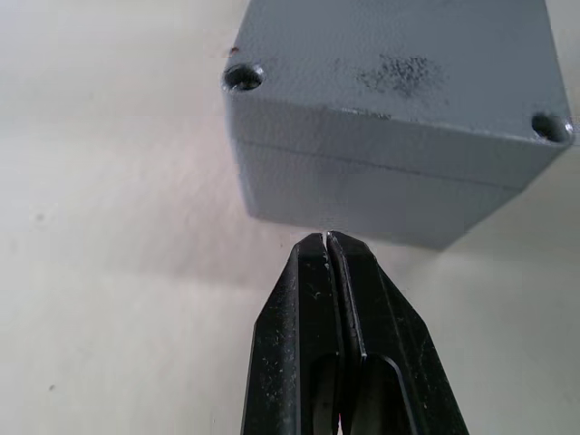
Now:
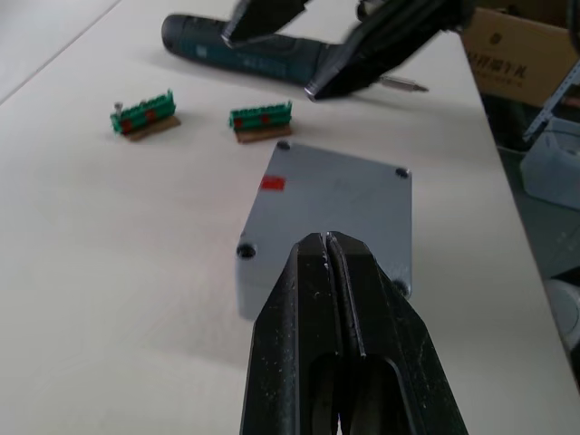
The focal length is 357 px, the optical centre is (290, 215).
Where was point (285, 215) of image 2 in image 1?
[311, 15]
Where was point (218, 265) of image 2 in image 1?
[209, 144]
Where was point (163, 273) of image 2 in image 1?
[126, 161]
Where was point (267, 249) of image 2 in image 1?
[283, 72]
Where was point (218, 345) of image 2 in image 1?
[217, 260]
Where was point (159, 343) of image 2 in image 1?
[127, 261]
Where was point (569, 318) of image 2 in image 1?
out of view
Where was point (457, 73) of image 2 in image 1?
out of view
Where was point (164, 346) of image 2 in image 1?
[134, 266]
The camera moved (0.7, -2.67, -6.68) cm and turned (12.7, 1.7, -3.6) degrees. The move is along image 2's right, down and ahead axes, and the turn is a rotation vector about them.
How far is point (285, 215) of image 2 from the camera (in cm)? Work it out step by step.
Same point in image 1: (311, 15)
Lens distortion: small
With the camera's turn undone = (311, 15) rotated by (-12.7, -1.7, 3.6) degrees = (308, 110)
Shift in y = 110 - 215 = -105 px
Pixels from centre = 110 - 215 = -105 px
Depth = (focal length × move down - pixels from centre × move ahead) / shift = (357 × (-2.67) - (-105) × (-6.68)) / (-105) = (-953.19 - 701.4) / (-105) = -1654.59 / (-105) = 15.8 cm
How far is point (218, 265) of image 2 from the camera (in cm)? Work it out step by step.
Same point in image 1: (209, 144)
Lens distortion: small
With the camera's turn undone = (209, 144) rotated by (-12.7, -1.7, 3.6) degrees = (202, 219)
Shift in y = 219 - 265 = -46 px
Pixels from centre = 219 - 215 = 4 px
Depth = (focal length × move down - pixels from centre × move ahead) / shift = (357 × (-2.67) - 4 × (-6.68)) / (-46) = (-953.19 - (-26.72)) / (-46) = -926.47 / (-46) = 20.1 cm
